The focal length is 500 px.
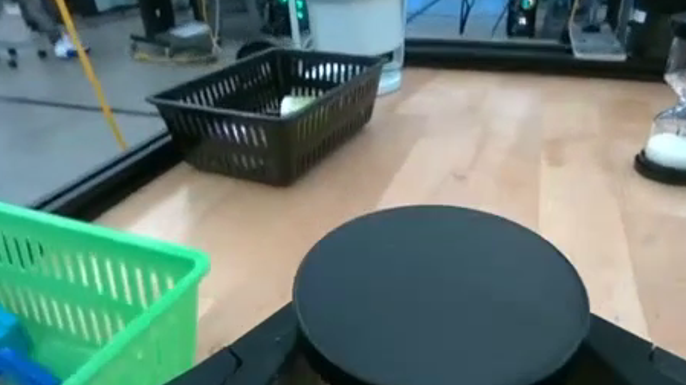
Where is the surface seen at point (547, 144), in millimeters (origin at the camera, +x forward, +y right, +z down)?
(368, 155, -36)

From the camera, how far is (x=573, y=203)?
290mm

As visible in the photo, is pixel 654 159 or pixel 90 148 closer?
pixel 654 159

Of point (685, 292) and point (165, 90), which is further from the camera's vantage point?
point (165, 90)

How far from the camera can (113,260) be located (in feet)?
0.597

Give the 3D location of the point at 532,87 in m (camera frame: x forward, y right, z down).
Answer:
(0.486, 0.189, -0.104)

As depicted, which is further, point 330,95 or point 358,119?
point 358,119

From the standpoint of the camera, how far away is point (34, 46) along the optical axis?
412.8 cm

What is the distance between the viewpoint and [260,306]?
22.7 centimetres

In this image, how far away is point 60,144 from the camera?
2.508 m

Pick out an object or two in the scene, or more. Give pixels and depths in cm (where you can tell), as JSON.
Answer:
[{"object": "green tray", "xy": [34, 304], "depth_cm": 20.9}, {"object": "sand timer", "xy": [440, 335], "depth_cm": 6.9}, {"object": "black tray", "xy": [272, 113]}]

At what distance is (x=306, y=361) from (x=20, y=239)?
17.5 cm

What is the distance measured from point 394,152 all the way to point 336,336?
30.6 cm

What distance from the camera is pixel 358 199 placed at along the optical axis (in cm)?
31.0

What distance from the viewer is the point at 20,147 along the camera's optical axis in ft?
8.241

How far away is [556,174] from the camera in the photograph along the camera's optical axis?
325 mm

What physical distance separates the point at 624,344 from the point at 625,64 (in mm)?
511

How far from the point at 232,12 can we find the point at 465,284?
427.3 centimetres
